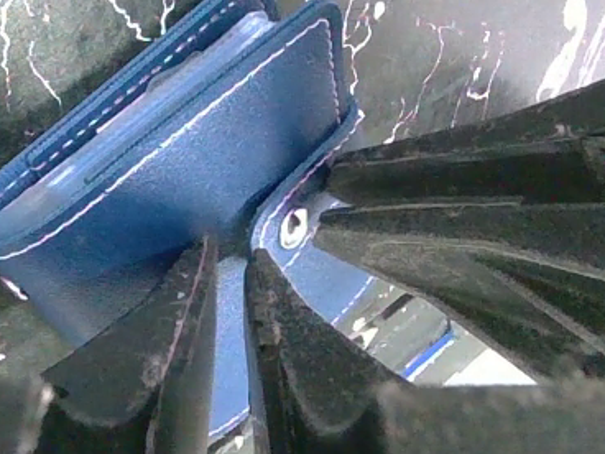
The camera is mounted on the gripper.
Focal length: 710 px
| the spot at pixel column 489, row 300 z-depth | 5.9 inches |
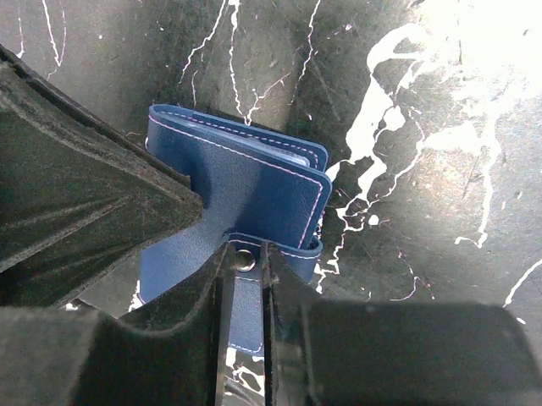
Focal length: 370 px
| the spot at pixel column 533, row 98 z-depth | 4.8 inches |
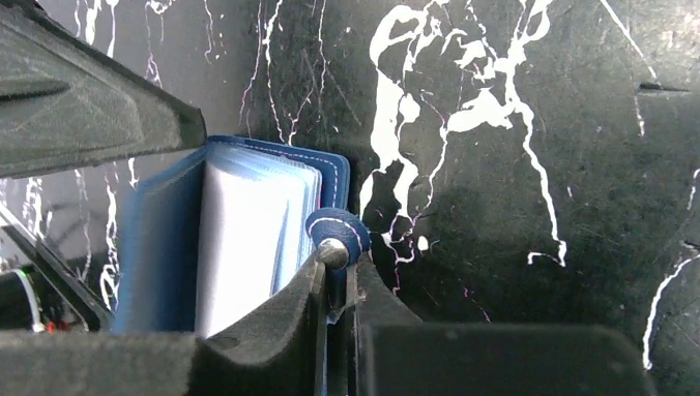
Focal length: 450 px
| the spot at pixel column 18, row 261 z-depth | 16.7 inches |
